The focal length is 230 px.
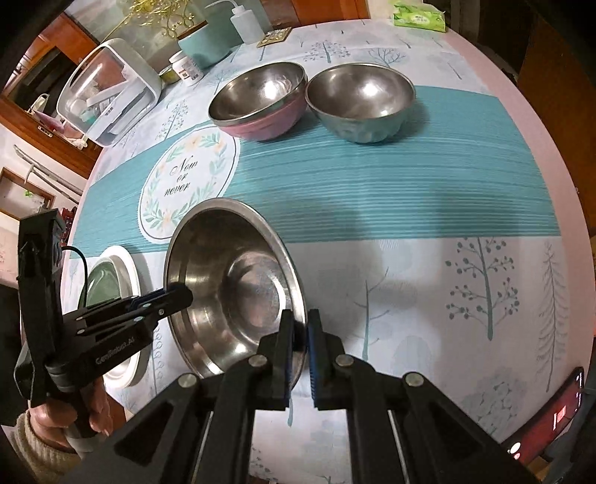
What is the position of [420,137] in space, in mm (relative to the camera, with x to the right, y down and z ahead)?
(135, -132, 202)

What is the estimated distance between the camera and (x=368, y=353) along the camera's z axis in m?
0.168

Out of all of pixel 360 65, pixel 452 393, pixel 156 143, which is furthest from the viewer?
pixel 156 143

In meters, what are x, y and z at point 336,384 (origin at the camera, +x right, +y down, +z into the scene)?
(0.013, 0.044, 0.069)

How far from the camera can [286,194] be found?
8.98 inches

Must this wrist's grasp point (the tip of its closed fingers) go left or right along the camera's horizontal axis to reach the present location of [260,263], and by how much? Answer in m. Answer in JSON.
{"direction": "left", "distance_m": 0.030}

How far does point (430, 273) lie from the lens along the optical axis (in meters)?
0.169

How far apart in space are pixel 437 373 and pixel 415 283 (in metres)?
0.082

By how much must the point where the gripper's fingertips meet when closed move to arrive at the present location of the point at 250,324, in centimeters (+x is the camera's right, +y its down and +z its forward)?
(-4.0, 1.8, 4.2)

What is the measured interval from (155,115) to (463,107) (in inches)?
25.46

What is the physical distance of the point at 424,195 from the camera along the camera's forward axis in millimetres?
187

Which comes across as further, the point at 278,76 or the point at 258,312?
the point at 278,76

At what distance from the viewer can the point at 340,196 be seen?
0.211m

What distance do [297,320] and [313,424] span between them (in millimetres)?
131

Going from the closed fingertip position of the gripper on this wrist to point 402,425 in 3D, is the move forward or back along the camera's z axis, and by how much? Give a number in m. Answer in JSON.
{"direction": "back", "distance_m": 0.078}

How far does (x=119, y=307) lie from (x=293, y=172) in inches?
8.77

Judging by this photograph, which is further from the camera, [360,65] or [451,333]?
[360,65]

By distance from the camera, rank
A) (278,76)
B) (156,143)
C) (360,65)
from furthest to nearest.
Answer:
(156,143) → (278,76) → (360,65)

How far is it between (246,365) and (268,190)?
19.7 centimetres

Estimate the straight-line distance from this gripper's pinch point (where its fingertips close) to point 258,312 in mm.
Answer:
52

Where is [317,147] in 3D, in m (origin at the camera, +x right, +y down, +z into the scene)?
(0.021, -0.122, 0.234)

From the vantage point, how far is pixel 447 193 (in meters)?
0.180

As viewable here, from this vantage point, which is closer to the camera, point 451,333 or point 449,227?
point 451,333

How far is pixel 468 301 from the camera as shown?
0.501 feet

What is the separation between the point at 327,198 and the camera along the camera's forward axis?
21.4cm

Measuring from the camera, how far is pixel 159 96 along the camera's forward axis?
458 mm

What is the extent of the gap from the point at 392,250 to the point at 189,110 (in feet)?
1.482
